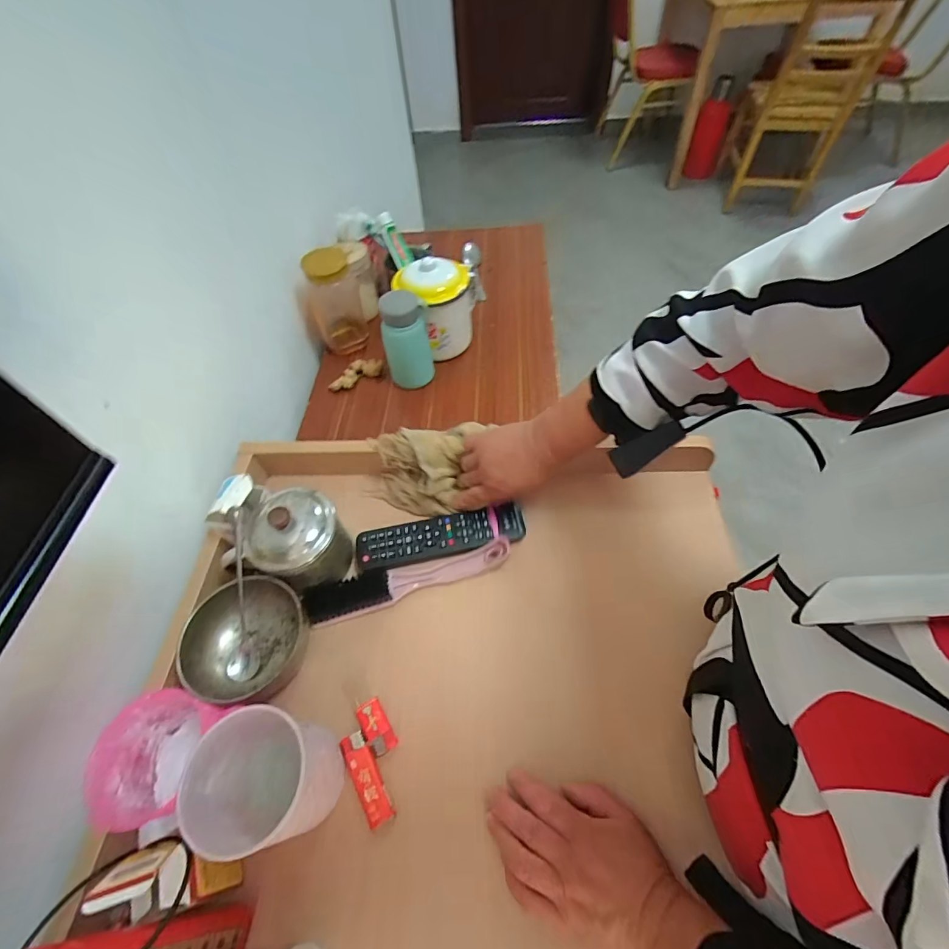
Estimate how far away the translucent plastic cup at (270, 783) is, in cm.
36.0
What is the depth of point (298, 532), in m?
0.434
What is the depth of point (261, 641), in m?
0.414
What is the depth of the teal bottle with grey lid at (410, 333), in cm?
71.6
